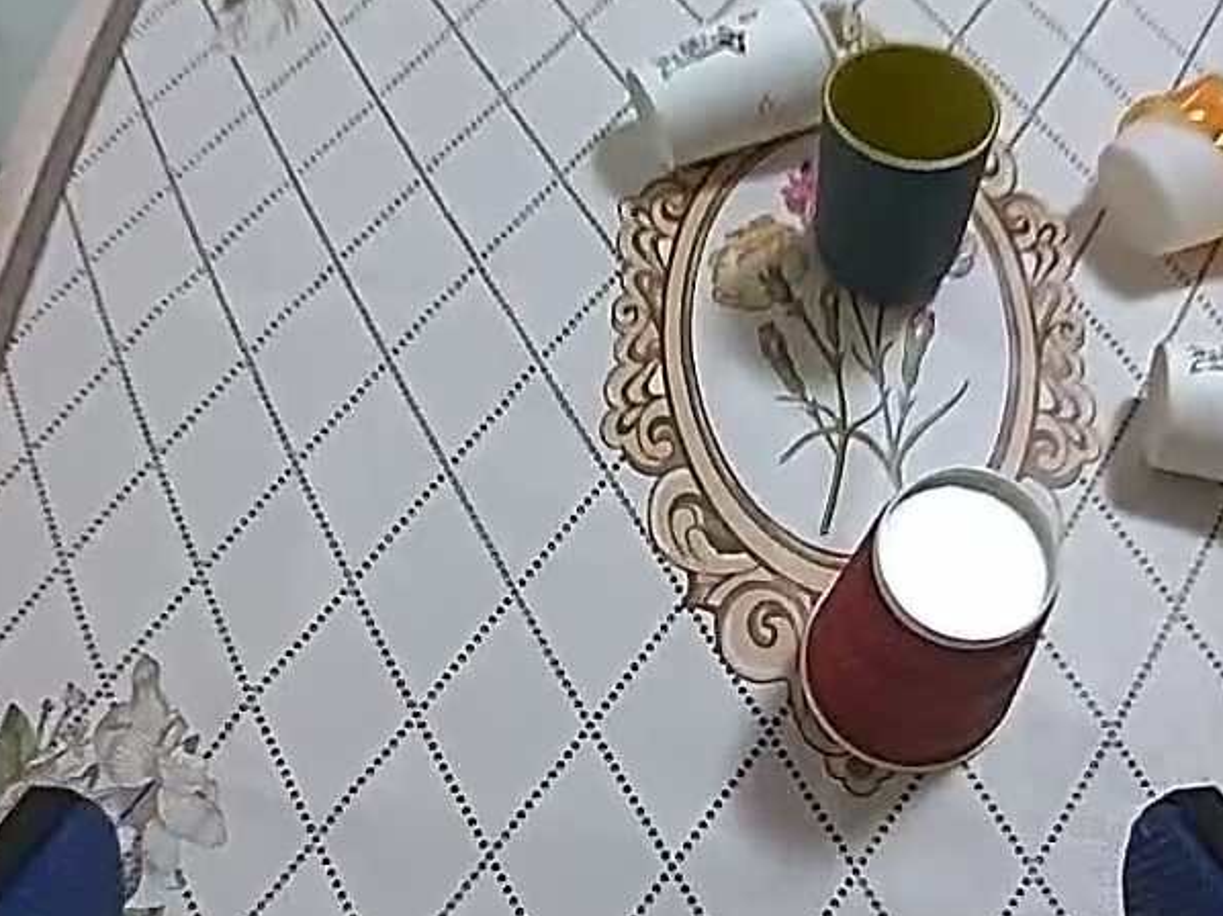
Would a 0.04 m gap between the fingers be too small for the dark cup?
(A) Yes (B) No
(A) Yes
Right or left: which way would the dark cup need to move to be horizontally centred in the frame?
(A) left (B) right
(A) left
